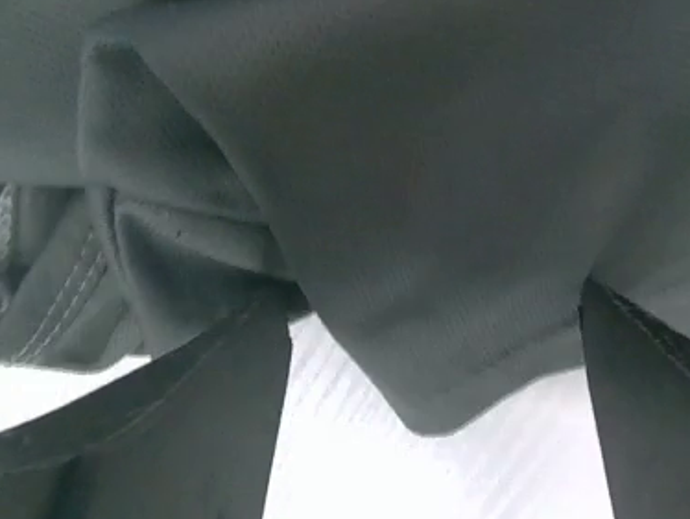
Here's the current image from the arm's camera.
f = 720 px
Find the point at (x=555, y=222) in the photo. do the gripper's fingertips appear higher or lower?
Lower.
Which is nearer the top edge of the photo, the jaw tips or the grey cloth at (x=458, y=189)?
The grey cloth at (x=458, y=189).
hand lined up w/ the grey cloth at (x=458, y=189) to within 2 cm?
No.
